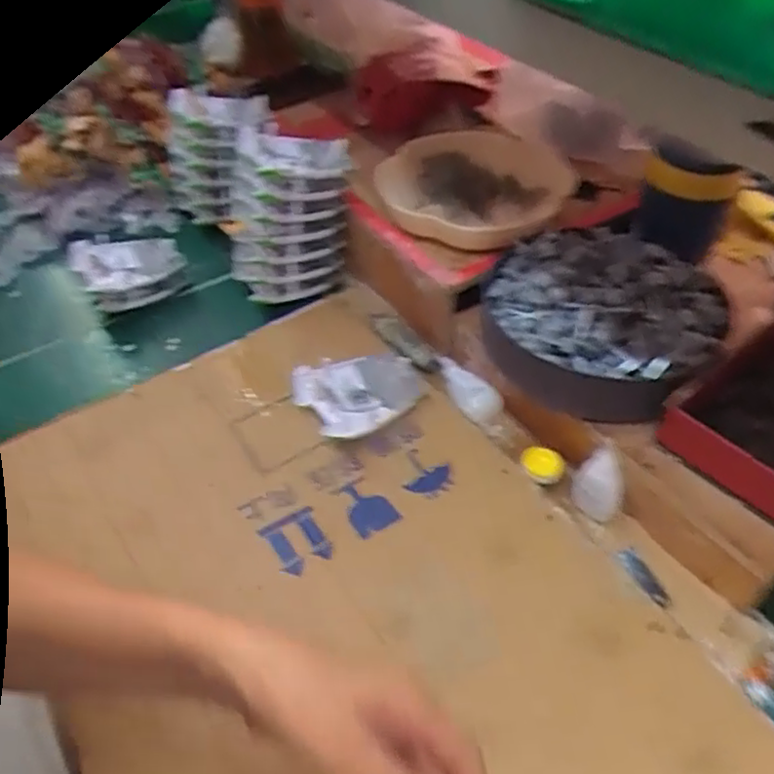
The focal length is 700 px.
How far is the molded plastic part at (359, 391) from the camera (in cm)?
68.6
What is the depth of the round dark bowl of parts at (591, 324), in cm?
62.4
